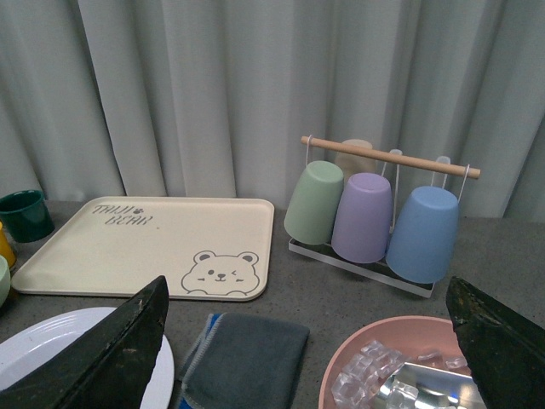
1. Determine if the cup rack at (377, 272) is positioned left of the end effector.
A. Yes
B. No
B
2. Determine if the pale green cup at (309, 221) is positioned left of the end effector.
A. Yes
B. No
B
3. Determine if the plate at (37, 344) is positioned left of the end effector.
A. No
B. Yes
B
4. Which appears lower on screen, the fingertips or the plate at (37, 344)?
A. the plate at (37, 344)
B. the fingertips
A
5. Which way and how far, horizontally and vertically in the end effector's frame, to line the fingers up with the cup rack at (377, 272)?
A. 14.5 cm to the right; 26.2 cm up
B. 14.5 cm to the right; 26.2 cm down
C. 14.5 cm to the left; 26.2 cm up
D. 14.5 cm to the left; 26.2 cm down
B
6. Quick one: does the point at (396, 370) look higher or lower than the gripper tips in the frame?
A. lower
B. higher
A
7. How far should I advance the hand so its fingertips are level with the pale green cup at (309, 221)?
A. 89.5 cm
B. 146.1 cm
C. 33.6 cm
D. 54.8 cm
C
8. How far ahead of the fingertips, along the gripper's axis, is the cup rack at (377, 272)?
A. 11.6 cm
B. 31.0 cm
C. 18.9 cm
B
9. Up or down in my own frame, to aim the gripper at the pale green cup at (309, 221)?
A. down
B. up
A
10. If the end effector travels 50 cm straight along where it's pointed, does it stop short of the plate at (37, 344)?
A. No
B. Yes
A
